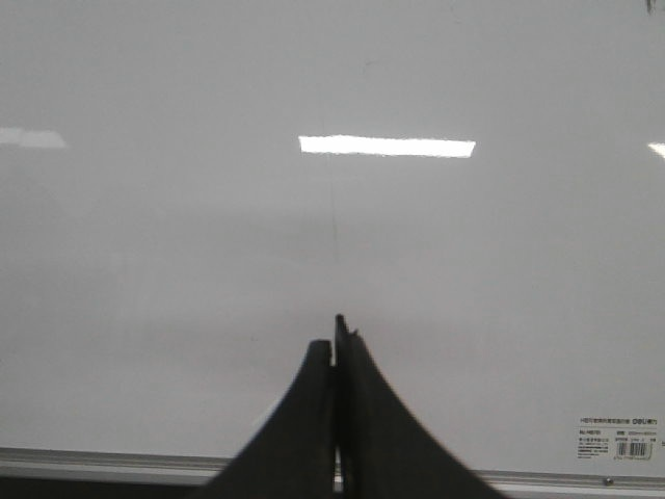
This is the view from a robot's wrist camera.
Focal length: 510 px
Relative move from jaws to the label located at (x=618, y=442)?
(1) left by 181 mm, then down by 168 mm, then forward by 167 mm
(2) right by 181 mm, then up by 168 mm, then forward by 167 mm
(3) right by 181 mm, then down by 168 mm, then forward by 167 mm
(4) left by 181 mm, then up by 168 mm, then forward by 167 mm
3

